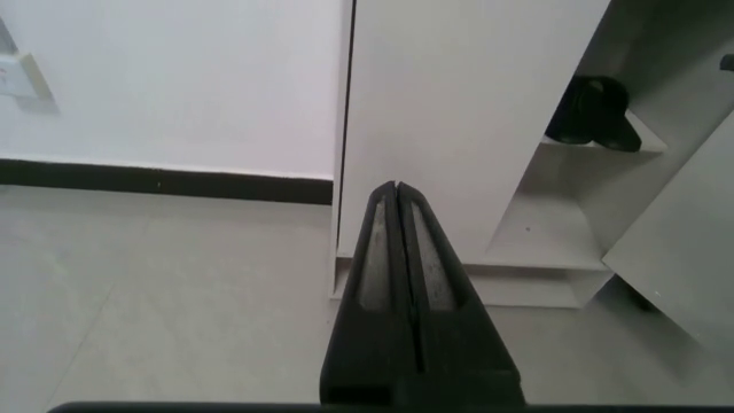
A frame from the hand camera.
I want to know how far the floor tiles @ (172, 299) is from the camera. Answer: 71.4 centimetres
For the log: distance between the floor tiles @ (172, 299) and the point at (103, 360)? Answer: 14.2 centimetres
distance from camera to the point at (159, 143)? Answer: 81.0 centimetres
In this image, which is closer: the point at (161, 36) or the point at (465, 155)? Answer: the point at (465, 155)
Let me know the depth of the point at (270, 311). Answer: 72.1 centimetres
